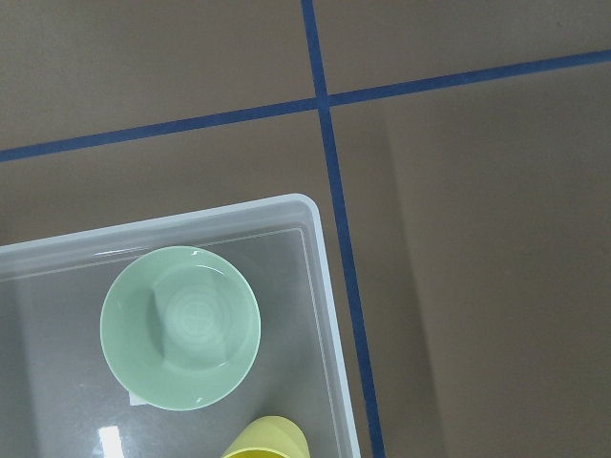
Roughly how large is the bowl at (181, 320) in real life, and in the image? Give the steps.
Actual span ≈ 12.2 cm
Opposite edges: (180, 246), (180, 409)
Span in the image = 409 − 246 = 163 px
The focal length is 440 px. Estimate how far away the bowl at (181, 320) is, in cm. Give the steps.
Distance = focal length × actual span ÷ span in the image = 440 × 12.2 ÷ 163 = 32.9 cm
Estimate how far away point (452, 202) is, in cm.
36.4
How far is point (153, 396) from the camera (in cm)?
33.1
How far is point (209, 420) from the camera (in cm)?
36.2
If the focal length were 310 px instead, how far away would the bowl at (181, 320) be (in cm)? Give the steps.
Distance = focal length × actual span ÷ span in the image = 310 × 12.2 ÷ 163 = 23.2 cm
